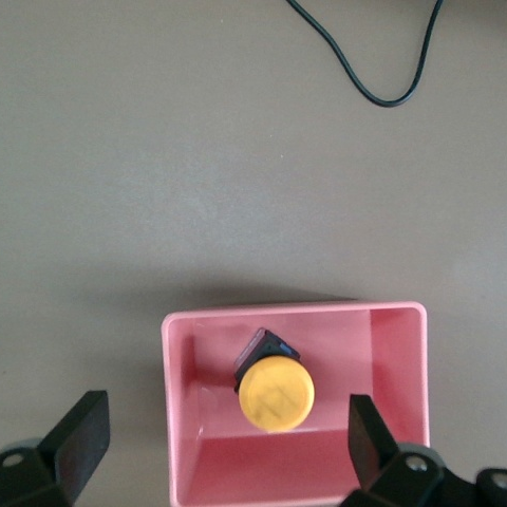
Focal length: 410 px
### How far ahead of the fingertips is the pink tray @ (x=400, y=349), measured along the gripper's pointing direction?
Roughly 89 mm.

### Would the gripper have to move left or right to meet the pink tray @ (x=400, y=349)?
Should be right.

